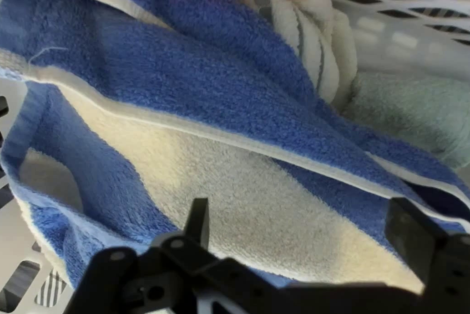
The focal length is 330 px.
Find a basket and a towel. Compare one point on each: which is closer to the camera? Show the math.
Basket: pixel (456, 39), depth ≈ 26.7 cm
Towel: pixel (175, 113), depth ≈ 18.3 cm
Comparison: 18.3 < 26.7
Closer: towel
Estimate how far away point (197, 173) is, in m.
0.21
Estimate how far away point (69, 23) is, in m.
0.18
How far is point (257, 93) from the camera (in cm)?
18.1
